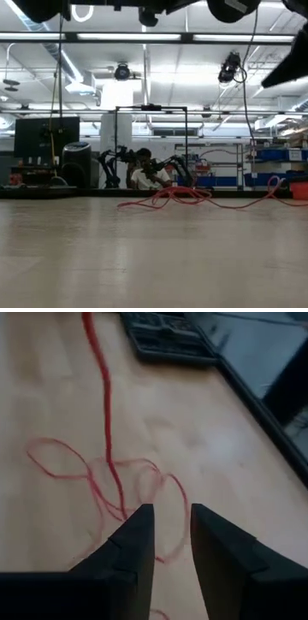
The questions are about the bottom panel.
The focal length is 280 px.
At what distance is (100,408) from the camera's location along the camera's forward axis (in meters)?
0.399

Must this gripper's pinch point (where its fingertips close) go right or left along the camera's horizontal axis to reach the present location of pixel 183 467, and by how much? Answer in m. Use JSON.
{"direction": "right", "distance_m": 0.032}

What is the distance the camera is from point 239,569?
0.207 feet

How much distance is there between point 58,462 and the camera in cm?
32.1

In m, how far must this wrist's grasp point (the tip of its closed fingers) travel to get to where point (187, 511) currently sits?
0.228

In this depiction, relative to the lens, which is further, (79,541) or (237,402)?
(237,402)

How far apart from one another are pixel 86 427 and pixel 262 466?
0.867ft

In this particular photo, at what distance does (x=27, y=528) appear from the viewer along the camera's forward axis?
0.868ft

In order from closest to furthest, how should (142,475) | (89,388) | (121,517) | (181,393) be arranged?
(121,517) → (142,475) → (89,388) → (181,393)

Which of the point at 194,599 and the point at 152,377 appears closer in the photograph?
the point at 194,599

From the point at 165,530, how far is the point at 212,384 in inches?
13.11

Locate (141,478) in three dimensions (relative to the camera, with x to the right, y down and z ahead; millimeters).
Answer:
(-15, 15, 344)

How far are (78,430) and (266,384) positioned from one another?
2336 mm

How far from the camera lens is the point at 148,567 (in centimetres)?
8.1

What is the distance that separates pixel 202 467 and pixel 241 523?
3.53 inches

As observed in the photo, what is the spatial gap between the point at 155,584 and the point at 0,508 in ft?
0.556

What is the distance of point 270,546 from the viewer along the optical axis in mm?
338

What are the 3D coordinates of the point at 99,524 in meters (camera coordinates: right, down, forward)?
(-0.057, 0.061, 0.289)

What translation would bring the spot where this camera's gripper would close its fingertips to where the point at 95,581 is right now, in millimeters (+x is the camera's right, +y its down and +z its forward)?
(-14, -5, -75)

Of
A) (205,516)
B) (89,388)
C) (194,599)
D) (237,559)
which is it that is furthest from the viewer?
(89,388)

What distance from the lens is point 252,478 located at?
0.402m

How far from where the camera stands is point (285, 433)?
466mm

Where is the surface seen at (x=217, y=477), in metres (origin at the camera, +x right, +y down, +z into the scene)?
(0.087, 0.016, 0.382)

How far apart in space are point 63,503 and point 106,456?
0.278ft

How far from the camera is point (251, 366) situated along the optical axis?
249.9 centimetres

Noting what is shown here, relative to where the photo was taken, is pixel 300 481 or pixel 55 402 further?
pixel 300 481

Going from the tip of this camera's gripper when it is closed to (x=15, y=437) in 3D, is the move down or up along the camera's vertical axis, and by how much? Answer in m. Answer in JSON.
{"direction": "up", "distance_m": 0.053}
